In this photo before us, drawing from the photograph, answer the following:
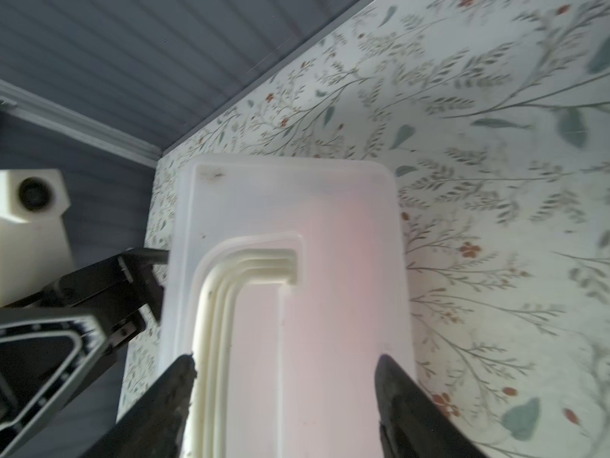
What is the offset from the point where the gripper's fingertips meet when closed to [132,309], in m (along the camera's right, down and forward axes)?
(-0.138, 0.015, 0.112)

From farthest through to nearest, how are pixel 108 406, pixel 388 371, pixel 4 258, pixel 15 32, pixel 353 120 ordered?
pixel 108 406 > pixel 15 32 > pixel 353 120 > pixel 4 258 > pixel 388 371

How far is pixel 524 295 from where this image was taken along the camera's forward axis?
0.21 metres

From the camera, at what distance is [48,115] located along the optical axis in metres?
0.59

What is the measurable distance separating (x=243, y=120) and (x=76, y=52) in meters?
0.34

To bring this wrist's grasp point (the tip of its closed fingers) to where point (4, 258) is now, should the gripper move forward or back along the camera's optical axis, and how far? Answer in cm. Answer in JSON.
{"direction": "forward", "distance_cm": 5.0}

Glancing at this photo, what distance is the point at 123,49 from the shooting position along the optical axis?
458mm

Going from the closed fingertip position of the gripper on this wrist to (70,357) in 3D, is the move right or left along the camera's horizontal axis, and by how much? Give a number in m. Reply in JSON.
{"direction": "left", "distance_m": 0.099}

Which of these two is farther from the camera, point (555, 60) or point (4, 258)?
point (555, 60)

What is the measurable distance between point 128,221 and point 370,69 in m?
0.75

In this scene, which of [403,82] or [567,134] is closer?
[567,134]

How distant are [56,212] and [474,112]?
363 millimetres

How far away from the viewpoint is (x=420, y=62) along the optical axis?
301mm

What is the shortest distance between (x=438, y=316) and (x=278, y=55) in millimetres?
491

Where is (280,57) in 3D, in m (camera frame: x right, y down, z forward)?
(-0.050, -0.313, 0.490)

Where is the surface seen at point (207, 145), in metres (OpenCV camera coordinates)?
(-0.228, -0.183, 0.579)

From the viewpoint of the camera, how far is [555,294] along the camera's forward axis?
0.20m

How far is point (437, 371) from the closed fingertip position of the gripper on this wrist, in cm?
20.1

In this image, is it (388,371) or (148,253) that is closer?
(388,371)

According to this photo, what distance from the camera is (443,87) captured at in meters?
0.28

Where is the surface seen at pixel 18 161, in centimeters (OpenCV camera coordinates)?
(-67.9, -15.0, 54.8)

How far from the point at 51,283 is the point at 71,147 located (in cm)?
70.2

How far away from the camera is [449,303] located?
0.795 ft

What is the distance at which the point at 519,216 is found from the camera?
0.23m

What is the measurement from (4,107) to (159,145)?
33.8 centimetres

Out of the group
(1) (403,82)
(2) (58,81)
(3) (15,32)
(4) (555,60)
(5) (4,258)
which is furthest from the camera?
(2) (58,81)

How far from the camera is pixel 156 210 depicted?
69.3 cm
